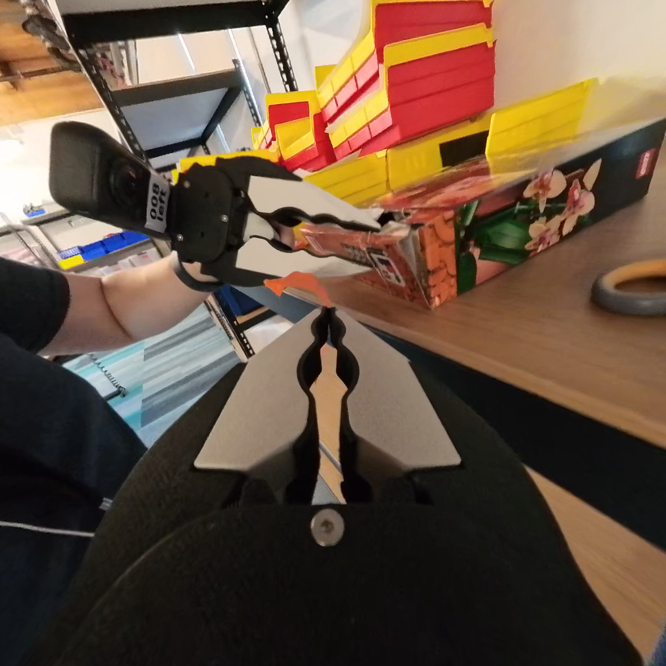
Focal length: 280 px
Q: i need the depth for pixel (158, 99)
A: The camera is 119.6 centimeters from pixel (158, 99).
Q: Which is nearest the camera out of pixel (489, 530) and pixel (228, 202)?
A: Should be pixel (489, 530).
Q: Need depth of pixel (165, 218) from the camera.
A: 21.4 centimeters.
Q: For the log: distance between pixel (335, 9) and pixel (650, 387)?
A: It's about 117.9 centimeters.
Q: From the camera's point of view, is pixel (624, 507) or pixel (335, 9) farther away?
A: pixel (335, 9)
